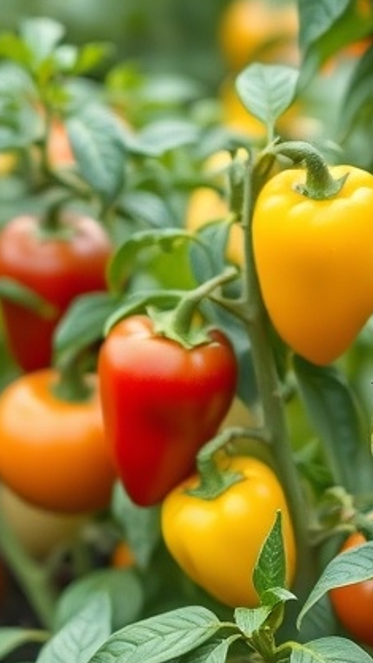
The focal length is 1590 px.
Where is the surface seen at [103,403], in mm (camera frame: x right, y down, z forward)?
(-56, 49, 1087)

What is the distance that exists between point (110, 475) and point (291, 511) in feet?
0.71

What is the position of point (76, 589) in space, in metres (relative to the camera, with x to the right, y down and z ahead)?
(-0.08, 0.20, 1.21)

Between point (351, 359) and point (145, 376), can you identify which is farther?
point (351, 359)

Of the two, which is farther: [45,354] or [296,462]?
[45,354]

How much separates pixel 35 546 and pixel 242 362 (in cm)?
44

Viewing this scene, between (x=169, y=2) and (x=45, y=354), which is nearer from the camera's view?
(x=45, y=354)

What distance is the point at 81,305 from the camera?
1205mm

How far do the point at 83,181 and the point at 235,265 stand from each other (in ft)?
0.98

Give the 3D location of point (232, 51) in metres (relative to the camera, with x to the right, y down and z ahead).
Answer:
(0.07, -0.43, 2.47)

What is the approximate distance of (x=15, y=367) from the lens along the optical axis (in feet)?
5.47

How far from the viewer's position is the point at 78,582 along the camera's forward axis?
1227mm

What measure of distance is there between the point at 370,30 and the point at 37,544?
563mm

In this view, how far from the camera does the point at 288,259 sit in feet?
3.19

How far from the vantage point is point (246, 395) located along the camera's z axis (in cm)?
114

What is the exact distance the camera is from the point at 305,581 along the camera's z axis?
43.7 inches

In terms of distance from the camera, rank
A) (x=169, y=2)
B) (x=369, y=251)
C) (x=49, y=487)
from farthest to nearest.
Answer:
(x=169, y=2), (x=49, y=487), (x=369, y=251)

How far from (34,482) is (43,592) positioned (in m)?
0.16

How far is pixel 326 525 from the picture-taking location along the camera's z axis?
1114mm

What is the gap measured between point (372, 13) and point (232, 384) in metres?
0.38

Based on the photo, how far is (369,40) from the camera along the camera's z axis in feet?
4.35

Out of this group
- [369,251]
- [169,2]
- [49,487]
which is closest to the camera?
[369,251]

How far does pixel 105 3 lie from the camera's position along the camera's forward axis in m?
2.53
